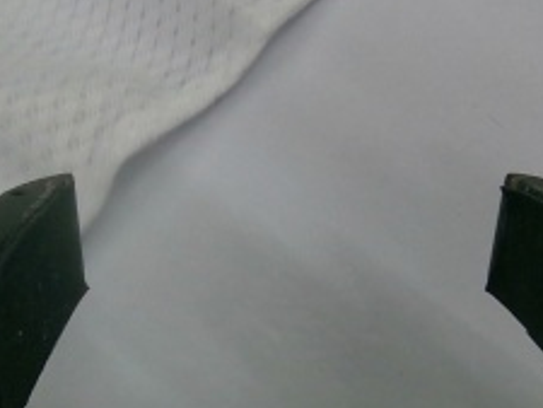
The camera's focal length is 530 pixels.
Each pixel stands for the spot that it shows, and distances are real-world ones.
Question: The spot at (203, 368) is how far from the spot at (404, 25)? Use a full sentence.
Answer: distance from the spot at (404, 25) to the spot at (203, 368) is roughly 119 millimetres

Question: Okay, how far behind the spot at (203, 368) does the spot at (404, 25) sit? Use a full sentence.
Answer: In this image, the spot at (404, 25) is behind the spot at (203, 368) by roughly 44 millimetres.

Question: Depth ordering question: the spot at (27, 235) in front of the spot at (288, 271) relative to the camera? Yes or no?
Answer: yes

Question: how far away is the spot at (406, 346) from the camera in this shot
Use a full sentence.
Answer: Along the camera's viewing axis, the spot at (406, 346) is 124 millimetres out.

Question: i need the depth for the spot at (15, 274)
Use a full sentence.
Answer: The distance from the camera to the spot at (15, 274) is 70 millimetres.

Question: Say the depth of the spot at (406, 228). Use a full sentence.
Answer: From the lens, the spot at (406, 228) is about 136 millimetres away.

